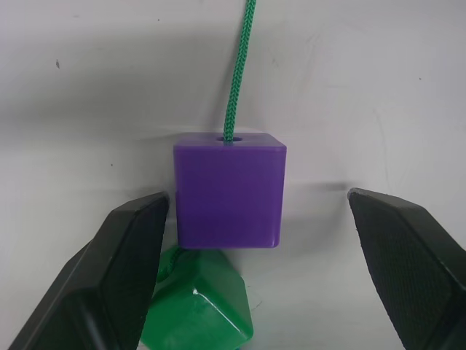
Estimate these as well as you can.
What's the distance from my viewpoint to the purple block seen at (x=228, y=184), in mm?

80 mm

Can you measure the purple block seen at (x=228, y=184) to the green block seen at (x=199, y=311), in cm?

4.0 cm

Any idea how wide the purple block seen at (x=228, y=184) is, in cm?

3.0 cm

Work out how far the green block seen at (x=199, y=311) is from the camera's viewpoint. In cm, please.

8.5 cm

